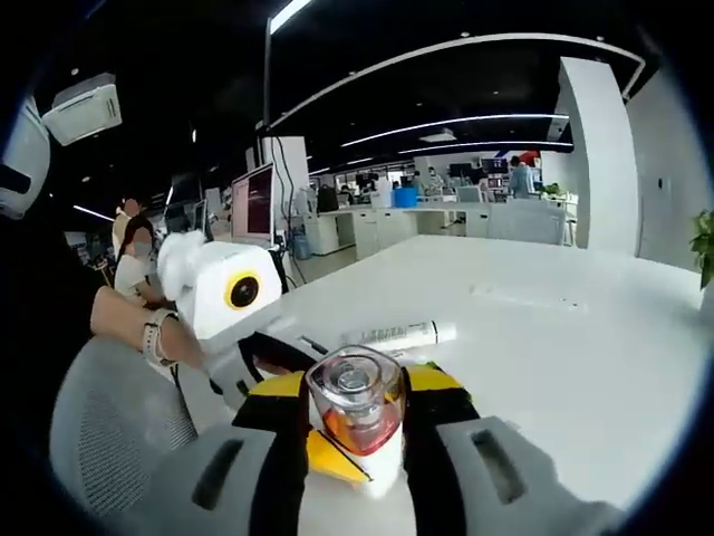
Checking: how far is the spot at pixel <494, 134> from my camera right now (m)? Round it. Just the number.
4.0
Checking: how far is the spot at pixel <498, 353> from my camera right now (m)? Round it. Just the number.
0.3
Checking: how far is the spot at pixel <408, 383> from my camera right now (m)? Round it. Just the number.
0.1
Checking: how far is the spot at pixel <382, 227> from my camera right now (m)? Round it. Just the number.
2.9
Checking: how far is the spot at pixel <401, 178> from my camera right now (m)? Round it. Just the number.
5.1
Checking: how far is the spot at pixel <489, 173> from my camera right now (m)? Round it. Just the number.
3.9
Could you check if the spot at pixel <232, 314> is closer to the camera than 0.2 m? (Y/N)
Y.
